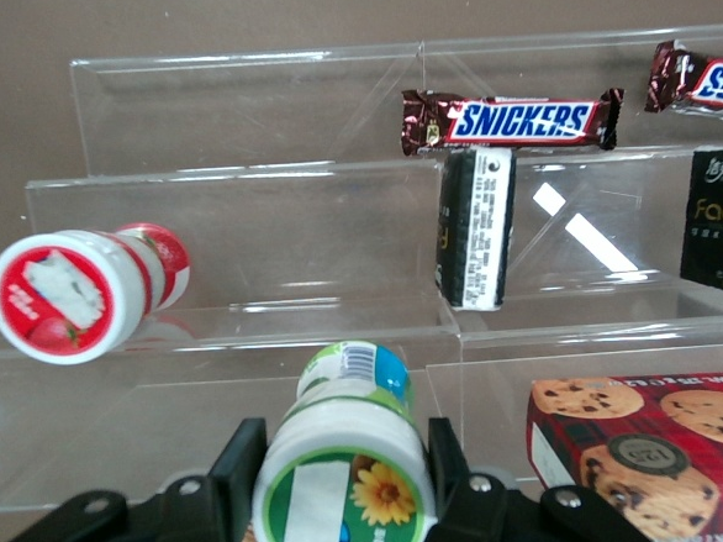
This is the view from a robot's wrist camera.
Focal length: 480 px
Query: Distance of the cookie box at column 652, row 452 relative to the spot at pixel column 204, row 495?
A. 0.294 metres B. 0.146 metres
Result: B
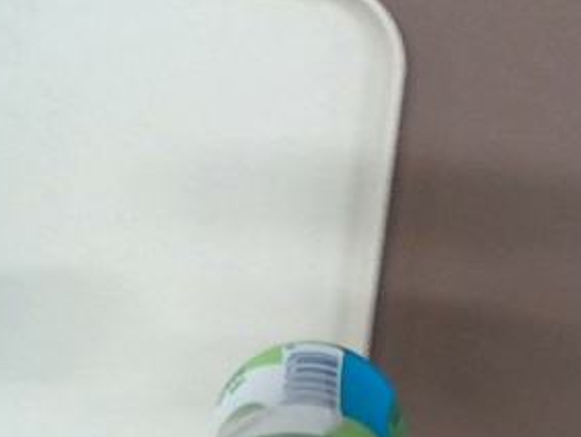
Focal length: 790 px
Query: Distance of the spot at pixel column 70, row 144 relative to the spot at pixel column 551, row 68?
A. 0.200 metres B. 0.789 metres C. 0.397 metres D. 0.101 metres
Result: A
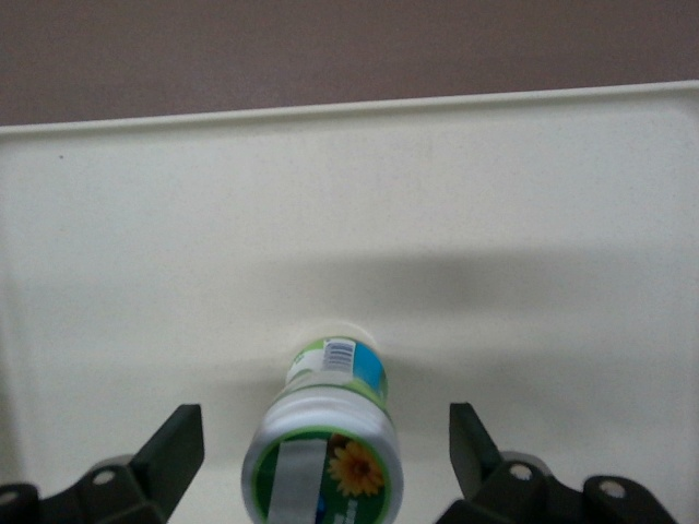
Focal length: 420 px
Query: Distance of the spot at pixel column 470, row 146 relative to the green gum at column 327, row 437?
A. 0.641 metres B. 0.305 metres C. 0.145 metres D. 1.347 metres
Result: C
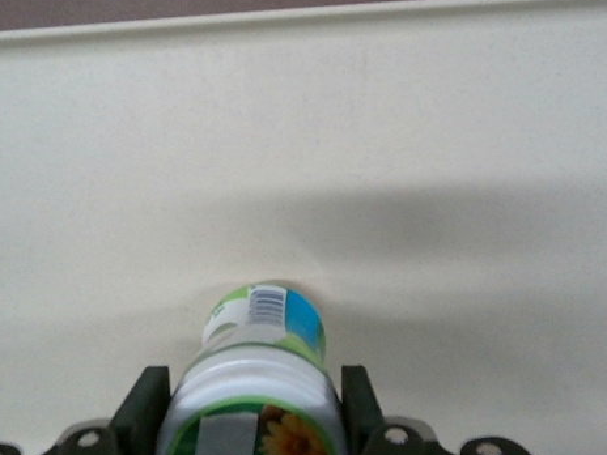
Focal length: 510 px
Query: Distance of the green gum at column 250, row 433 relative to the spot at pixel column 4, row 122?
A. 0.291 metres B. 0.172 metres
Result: B
